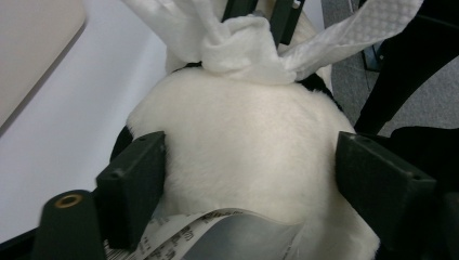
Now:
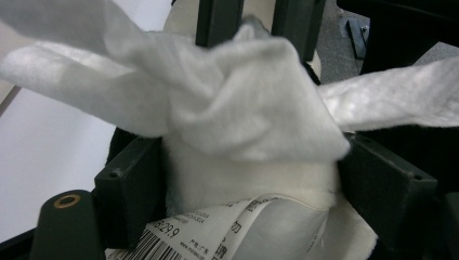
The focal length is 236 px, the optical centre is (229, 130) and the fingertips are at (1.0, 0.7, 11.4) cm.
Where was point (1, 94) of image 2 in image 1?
[33, 79]
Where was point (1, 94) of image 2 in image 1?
[33, 79]
